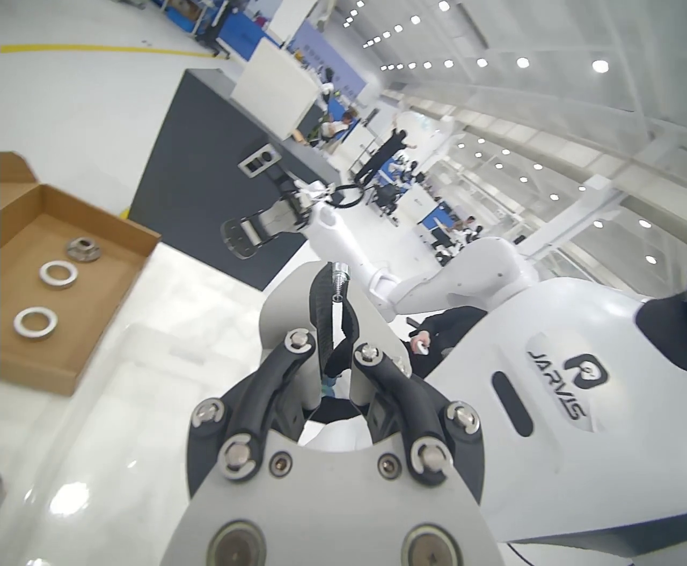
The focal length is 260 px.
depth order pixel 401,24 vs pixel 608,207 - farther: pixel 401,24
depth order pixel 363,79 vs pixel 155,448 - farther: pixel 363,79
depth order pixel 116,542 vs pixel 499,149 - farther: pixel 499,149
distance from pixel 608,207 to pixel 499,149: 278 cm
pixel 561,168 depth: 493 cm
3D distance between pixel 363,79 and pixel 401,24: 143 cm
